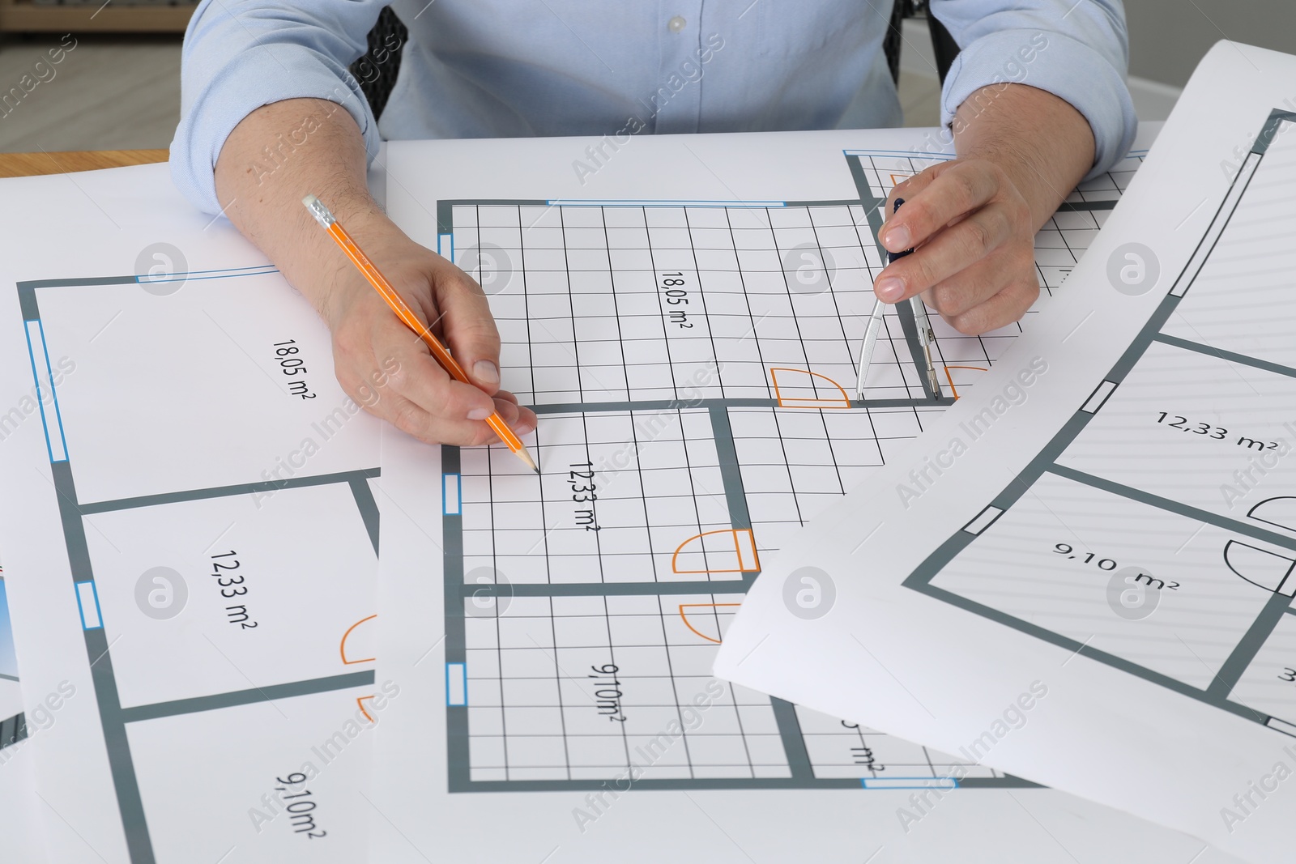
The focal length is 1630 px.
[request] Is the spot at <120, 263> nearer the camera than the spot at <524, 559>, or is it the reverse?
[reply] the spot at <524, 559>
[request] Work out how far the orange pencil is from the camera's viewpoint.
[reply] 0.742 m
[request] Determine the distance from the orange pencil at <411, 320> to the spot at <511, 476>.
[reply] 0.085 m
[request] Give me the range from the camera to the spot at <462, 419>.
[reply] 0.730 m
